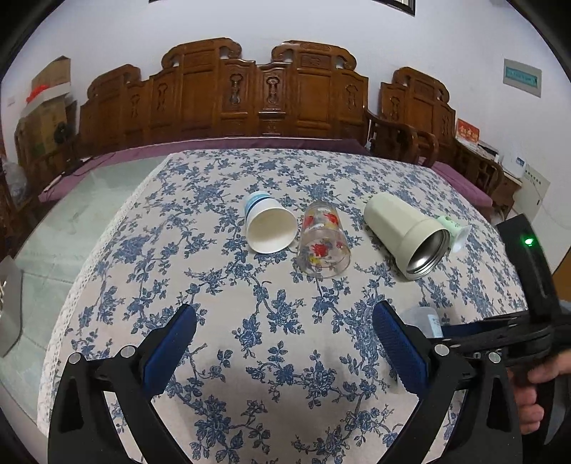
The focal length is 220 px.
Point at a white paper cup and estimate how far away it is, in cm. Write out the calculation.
Location: (270, 224)
Endpoints: (245, 223), (297, 220)
Size in the image = √((297 − 245)² + (223 − 220)²) = 52 px
Physical size ≈ 6.8 cm
Depth = focal length × physical size / size in the image = 220 × 6.8 / 52 = 28.8 cm
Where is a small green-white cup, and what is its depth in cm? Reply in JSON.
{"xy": [459, 232], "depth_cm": 30.4}
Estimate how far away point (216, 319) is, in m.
0.225
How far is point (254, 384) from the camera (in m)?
0.175
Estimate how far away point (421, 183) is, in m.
0.578
